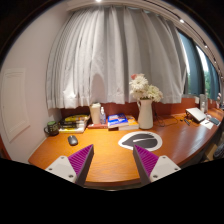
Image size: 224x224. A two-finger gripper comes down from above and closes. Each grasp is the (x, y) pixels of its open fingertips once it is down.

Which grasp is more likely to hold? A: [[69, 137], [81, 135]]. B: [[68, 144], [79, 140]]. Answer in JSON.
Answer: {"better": "B", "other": "misses"}

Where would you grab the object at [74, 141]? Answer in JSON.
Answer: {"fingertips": [[67, 143], [78, 139]]}

